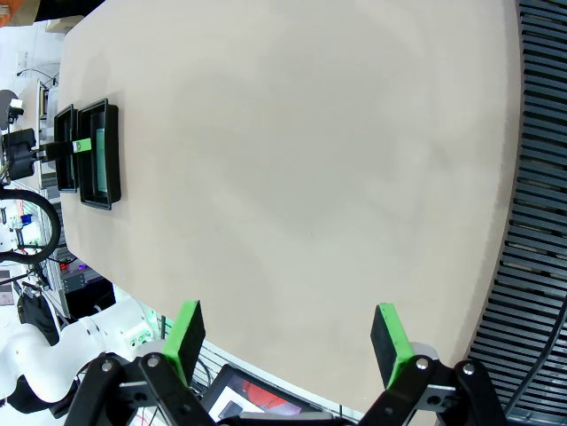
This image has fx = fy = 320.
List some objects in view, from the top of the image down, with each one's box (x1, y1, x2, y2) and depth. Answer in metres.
black plastic tray: [75, 99, 121, 209], 0.544 m
black plastic tray: [54, 104, 79, 193], 0.609 m
black tablet: [201, 365, 322, 422], 0.595 m

